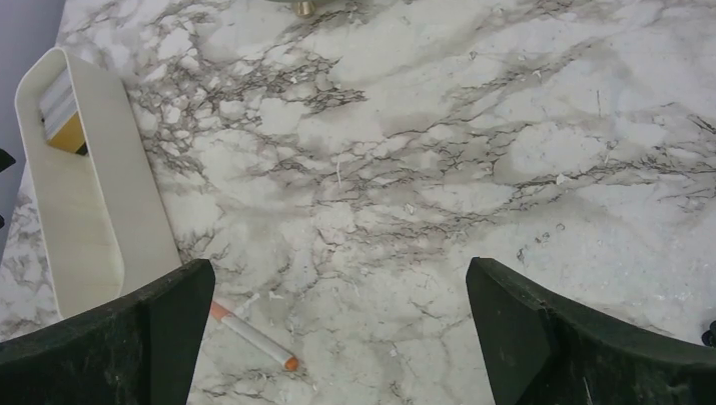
the white tray at x=93, y=226 depth (from camera) = 0.524 m
point x=48, y=375-point x=265, y=302 closer to camera = point x=48, y=375
point x=278, y=363 depth (from camera) = 0.405 m
point x=523, y=393 vs point x=634, y=198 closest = point x=523, y=393
depth to point x=406, y=135 = 0.393 m
point x=562, y=369 z-depth = 0.083 m
